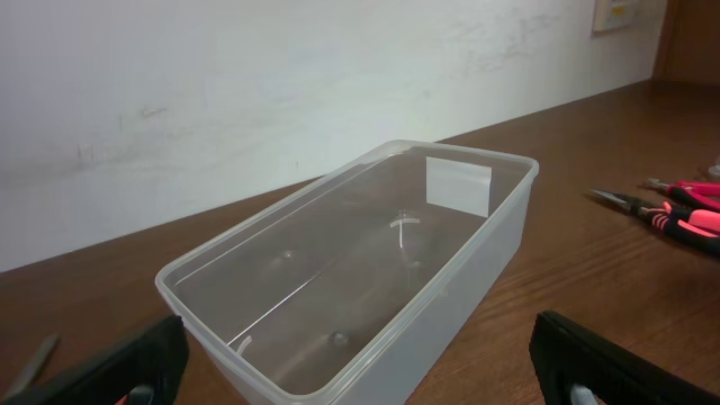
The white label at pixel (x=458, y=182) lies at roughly 42 cm from the camera.
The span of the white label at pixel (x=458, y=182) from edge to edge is 8 cm.
